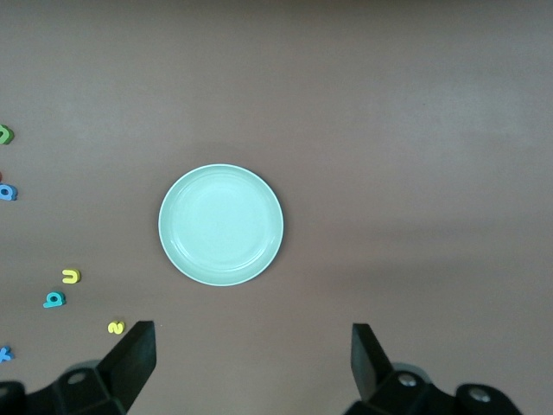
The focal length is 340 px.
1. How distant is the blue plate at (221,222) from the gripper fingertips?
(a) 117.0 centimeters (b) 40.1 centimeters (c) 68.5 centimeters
b
